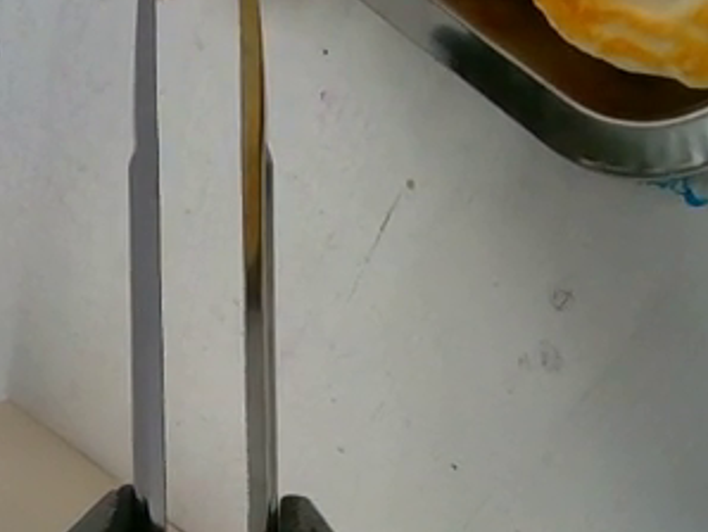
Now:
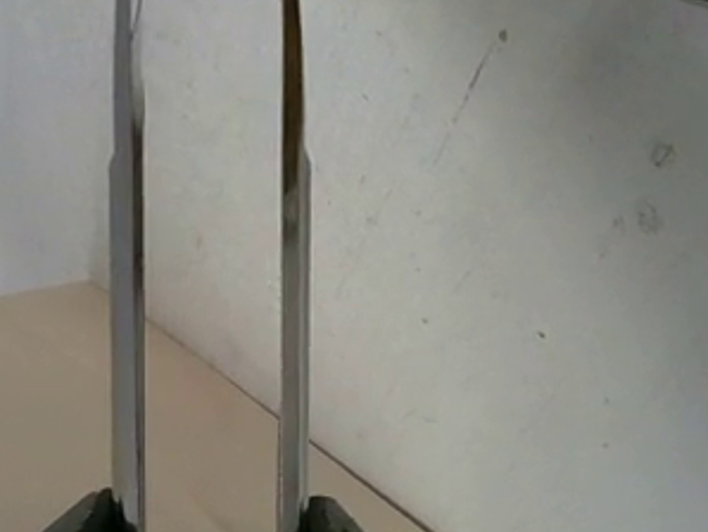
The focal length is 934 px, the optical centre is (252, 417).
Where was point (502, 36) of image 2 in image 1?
[410, 185]
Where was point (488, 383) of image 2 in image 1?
[404, 513]
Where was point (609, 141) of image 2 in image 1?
[512, 286]
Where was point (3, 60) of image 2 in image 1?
out of view
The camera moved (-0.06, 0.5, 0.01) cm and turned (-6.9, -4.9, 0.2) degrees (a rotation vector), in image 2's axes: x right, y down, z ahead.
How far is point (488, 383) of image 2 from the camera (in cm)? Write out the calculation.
Match in image 1: (404, 513)
Lens distortion: small
Without the rotation = (404, 513) rotated by (6.9, 4.9, -0.2) degrees = (487, 400)
Shift in y = 400 − 383 = 17 px
Pixels from centre = 400 − 417 = -17 px
Depth = (focal length × move down − pixels from centre × move ahead) / shift = (934 × 0.5 − (-17) × 0.01) / 17 = (467 − (-0.17)) / 17 = 467.17 / 17 = 27.5 cm
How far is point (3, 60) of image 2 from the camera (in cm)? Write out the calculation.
Match in image 1: out of view, so can't triangulate
Depth ≈ 44.1 cm
